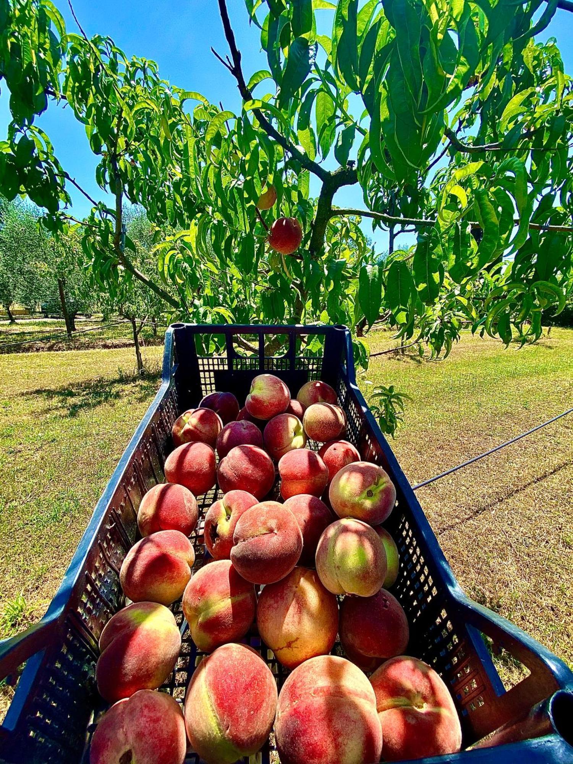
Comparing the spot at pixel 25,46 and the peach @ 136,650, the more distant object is the spot at pixel 25,46.
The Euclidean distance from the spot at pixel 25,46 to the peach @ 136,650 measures 583 mm.
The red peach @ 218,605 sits 300 mm from the camera.
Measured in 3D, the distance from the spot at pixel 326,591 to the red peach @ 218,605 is 82 mm.
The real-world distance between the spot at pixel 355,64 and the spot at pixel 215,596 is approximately 398 mm.
